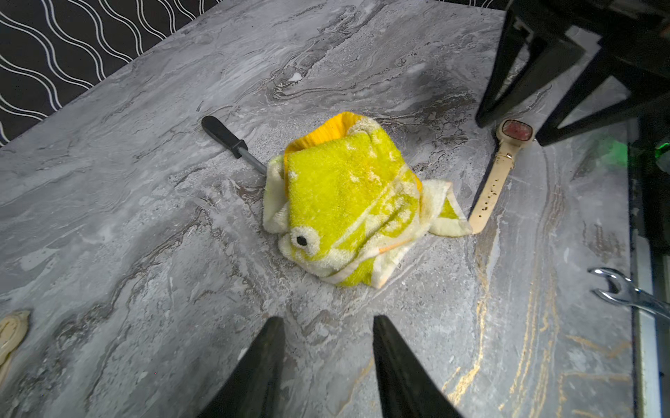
Question: From the camera's view, which way should the gripper move to reach the beige watch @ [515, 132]: left or right?
[1] left
[2] right
Answer: [2]

Question: If this picture were projected onto a translucent screen, which side would the beige watch be on for someone watching from behind it: left or right?
[1] right
[2] left
Answer: [2]

